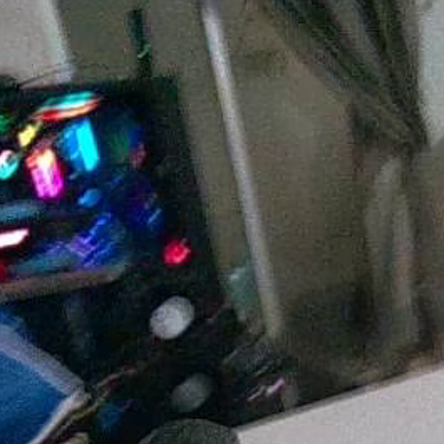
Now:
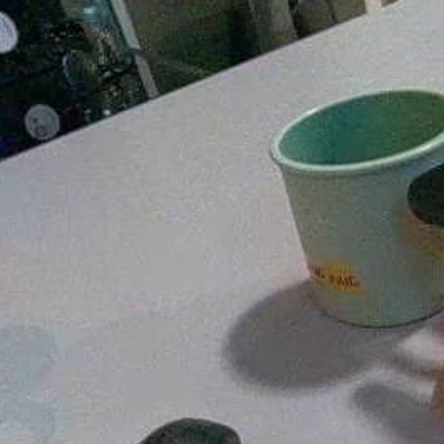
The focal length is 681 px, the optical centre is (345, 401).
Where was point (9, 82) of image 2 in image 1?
[169, 364]
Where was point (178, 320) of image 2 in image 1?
out of view
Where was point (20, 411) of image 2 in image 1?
out of view
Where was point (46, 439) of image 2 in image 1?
out of view
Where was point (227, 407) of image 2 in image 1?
out of view
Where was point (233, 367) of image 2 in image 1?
out of view
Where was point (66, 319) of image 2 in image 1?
out of view
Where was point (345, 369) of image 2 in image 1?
out of view
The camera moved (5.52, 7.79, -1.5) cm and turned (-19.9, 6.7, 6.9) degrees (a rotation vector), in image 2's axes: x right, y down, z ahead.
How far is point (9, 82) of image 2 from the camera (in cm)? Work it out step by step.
In image 1: (169, 364)
Lens distortion: too large to triangulate
Estimated depth ≈ 83.6 cm
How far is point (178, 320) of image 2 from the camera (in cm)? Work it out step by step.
In image 1: out of view, so can't triangulate
Estimated depth ≈ 34.4 cm
